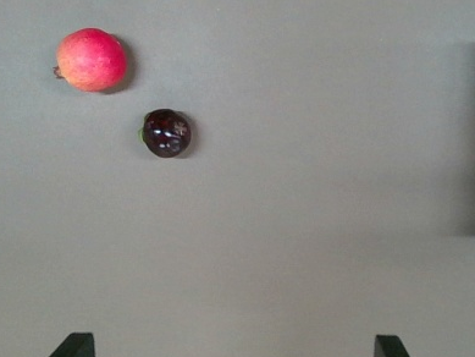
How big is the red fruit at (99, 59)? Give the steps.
Real size ~ 8.1 cm
Opposite edges: (56, 59), (126, 59)
Apparent size = 126 - 56 = 70 px
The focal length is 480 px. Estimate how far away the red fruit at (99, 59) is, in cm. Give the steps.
Depth = focal length * real size / apparent size = 480 * 8.1 / 70 = 55.5 cm
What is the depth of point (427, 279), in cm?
63.8
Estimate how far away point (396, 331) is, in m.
0.649
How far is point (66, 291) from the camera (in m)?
0.658
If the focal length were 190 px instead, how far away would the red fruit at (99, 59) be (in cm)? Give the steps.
Depth = focal length * real size / apparent size = 190 * 8.1 / 70 = 22.0 cm
